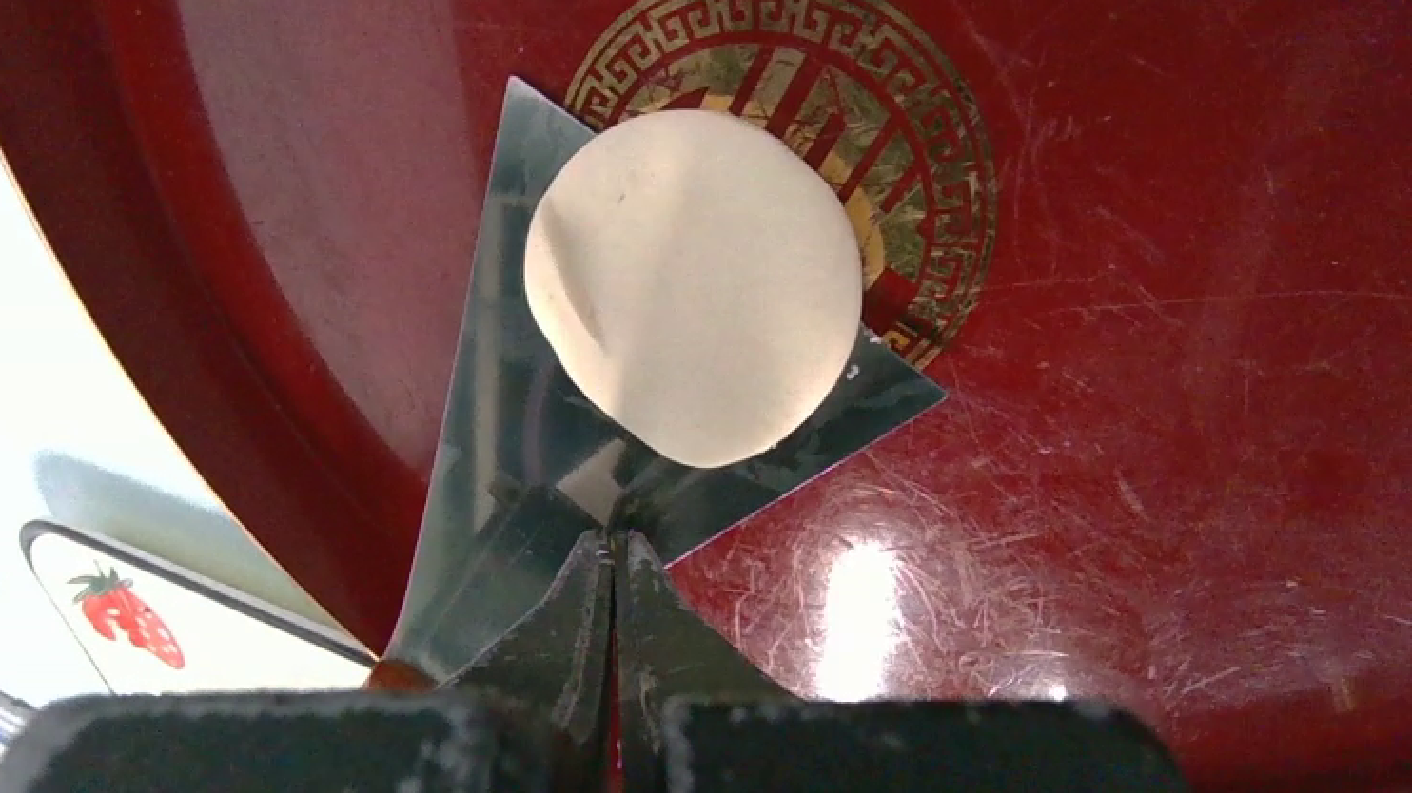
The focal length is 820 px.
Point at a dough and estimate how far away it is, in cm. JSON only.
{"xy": [691, 270], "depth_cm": 12.3}
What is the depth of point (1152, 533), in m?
0.13
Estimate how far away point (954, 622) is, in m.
0.16
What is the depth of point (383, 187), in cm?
15.9
